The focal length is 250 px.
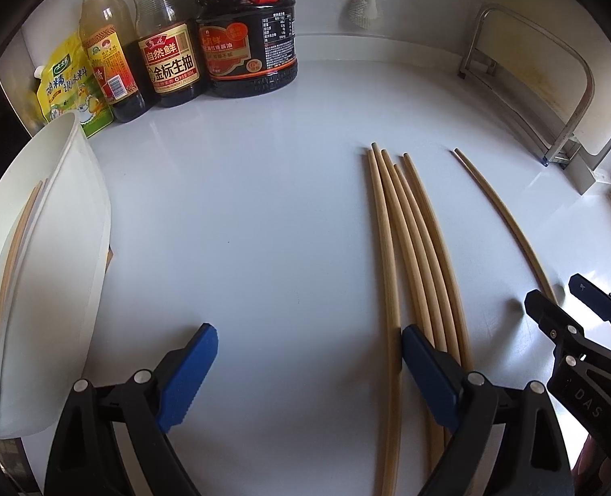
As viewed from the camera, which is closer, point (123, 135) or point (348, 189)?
point (348, 189)

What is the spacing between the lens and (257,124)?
0.635 ft

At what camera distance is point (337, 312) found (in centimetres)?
12.1

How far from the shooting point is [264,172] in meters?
0.165

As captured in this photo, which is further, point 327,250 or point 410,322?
point 327,250

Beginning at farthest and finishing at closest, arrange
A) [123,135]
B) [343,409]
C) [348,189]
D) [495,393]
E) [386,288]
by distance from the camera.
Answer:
[123,135]
[348,189]
[386,288]
[343,409]
[495,393]

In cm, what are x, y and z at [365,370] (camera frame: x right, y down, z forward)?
(2.9, 5.9, 10.7)

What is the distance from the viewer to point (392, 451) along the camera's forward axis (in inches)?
3.35

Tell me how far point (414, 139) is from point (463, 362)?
17.6 centimetres

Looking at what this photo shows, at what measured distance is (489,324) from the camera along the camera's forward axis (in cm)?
11.3

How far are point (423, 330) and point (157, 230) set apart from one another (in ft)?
0.569

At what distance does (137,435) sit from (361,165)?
188mm

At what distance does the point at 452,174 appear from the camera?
0.545 ft

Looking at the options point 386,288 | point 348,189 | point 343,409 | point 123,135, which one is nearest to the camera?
point 343,409

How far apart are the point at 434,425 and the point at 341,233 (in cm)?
12.0

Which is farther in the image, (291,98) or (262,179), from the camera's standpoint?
(291,98)

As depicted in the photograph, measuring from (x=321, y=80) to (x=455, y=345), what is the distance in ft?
0.926

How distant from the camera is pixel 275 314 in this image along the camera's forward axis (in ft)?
0.396

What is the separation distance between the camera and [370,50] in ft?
0.850

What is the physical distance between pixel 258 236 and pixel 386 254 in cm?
7.3

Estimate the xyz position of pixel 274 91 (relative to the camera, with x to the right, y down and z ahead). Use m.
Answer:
(-0.034, -0.167, 0.224)

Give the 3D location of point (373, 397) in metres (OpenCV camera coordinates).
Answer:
(0.033, 0.072, 0.100)

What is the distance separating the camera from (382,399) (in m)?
0.099
